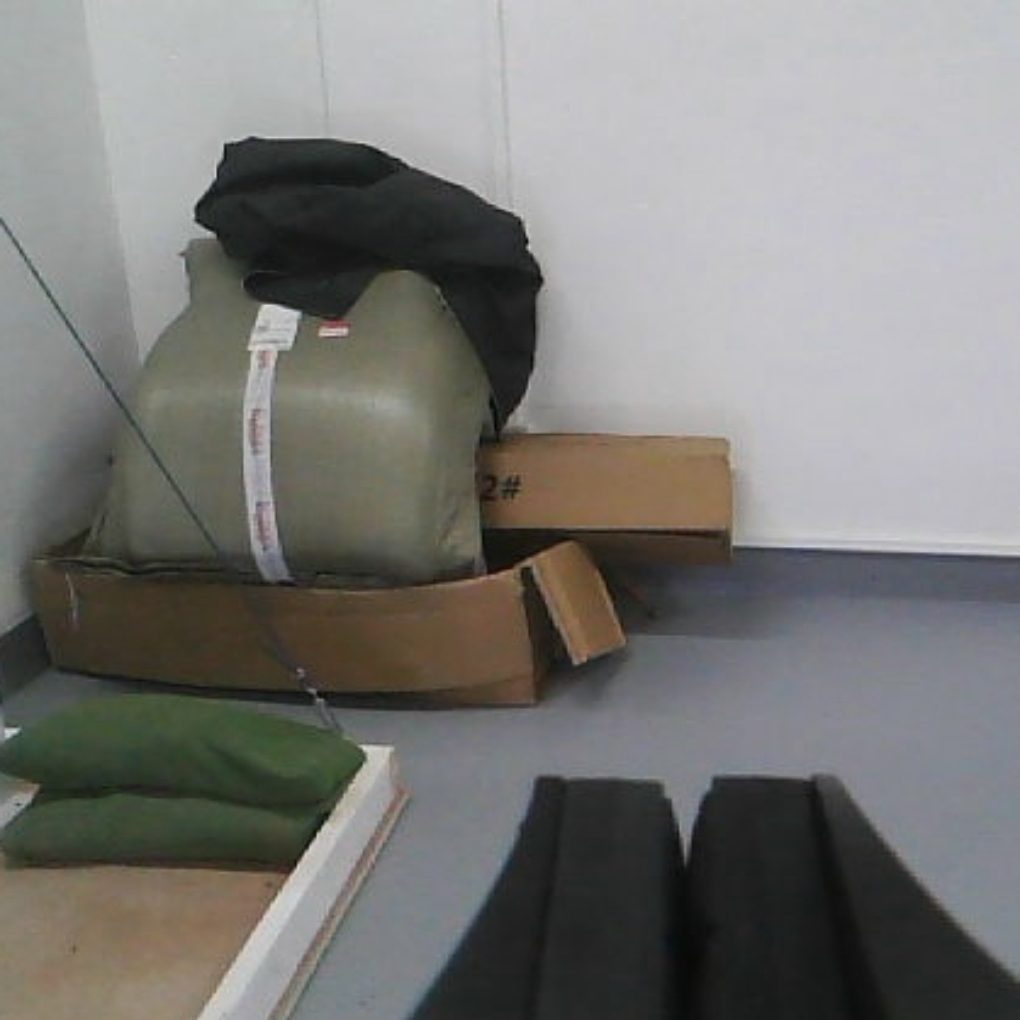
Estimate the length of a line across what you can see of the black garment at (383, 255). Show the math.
Actual size ≈ 60.6 cm
Endpoints: (216, 168), (534, 333)
Size in pixels = sqrt((534 - 216)^2 + (333 - 168)^2) = 358 px
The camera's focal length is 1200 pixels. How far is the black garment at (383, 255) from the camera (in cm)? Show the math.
Depth = focal length * actual size / size in pixels = 1200 * 60.6 / 358 = 203.1 cm
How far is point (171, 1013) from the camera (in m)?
1.35
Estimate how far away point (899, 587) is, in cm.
249.0
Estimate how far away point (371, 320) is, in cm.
203.4
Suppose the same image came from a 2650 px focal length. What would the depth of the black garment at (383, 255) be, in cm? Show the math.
Depth = focal length * actual size / size in pixels = 2650 * 60.6 / 358 = 448.6 cm
